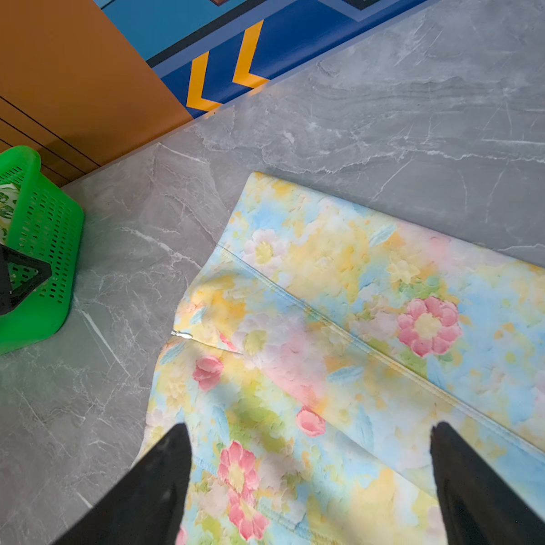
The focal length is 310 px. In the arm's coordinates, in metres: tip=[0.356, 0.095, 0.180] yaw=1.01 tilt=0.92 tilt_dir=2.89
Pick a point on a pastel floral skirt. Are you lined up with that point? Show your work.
Pastel floral skirt: pixel (427, 353)
Going straight down, the gripper lands at: (382, 416)
Error right in the picture ≈ 0.036 m
Error up in the picture ≈ 0.042 m
Picture right, in the arm's axes = (cos(yaw), sin(yaw)) = (cos(1.01), sin(1.01)) = (0.532, 0.847)
Picture up, in the arm's axes = (-sin(yaw), cos(yaw)) = (-0.847, 0.532)
Move = error right × picture right + error up × picture up = 0.036 × (0.532, 0.847) + 0.042 × (-0.847, 0.532) = (-0.016, 0.053) m
New position = tip + move = (0.356, 0.095) + (-0.016, 0.053) = (0.340, 0.148) m
Distance to move = √((-0.016)² + 0.053²) = 0.055 m
Lined up (within 0.02 m)? 0.055 ≥ 0.02, so no
